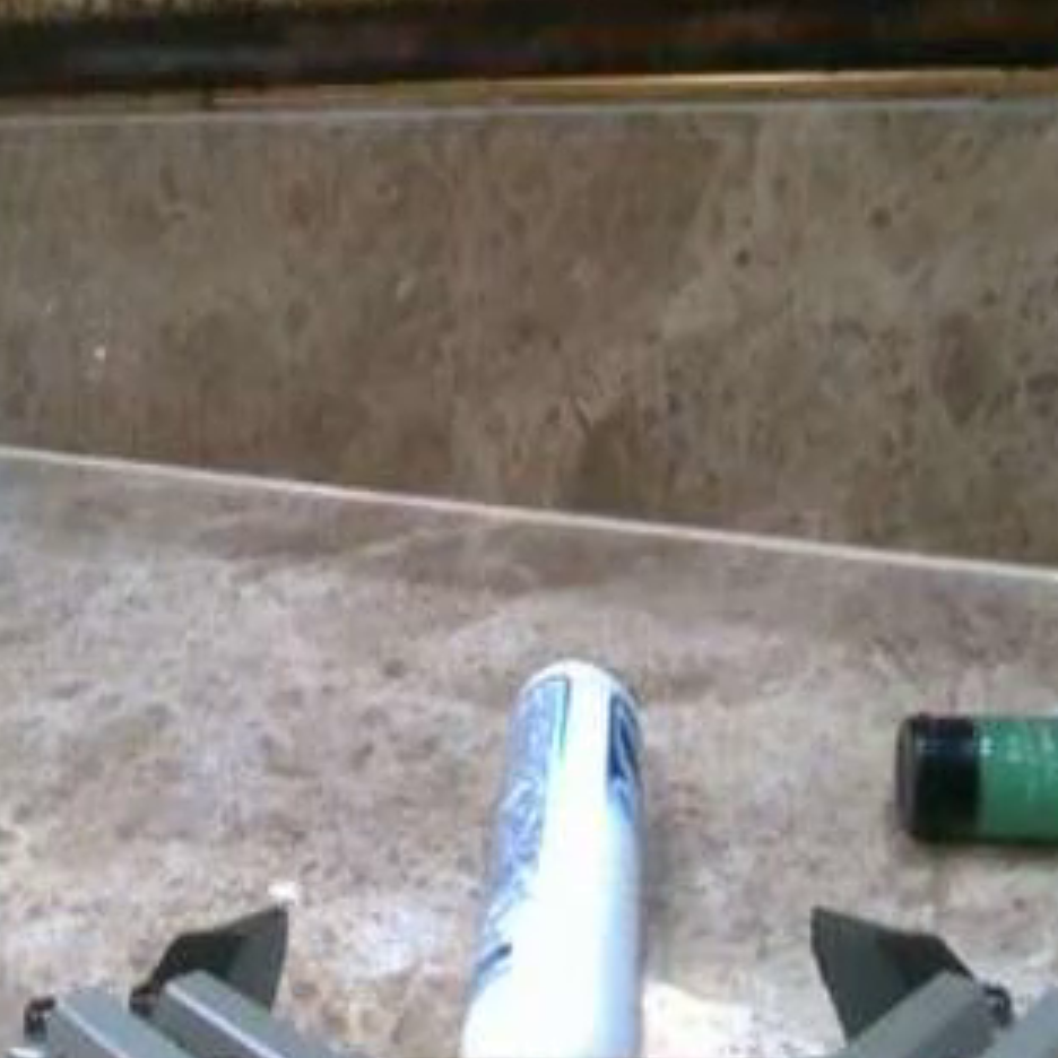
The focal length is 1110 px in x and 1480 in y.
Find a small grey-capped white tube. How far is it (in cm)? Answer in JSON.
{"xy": [557, 985], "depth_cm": 23.5}
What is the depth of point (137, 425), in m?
0.517
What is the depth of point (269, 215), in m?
0.453
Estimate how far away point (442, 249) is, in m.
0.431
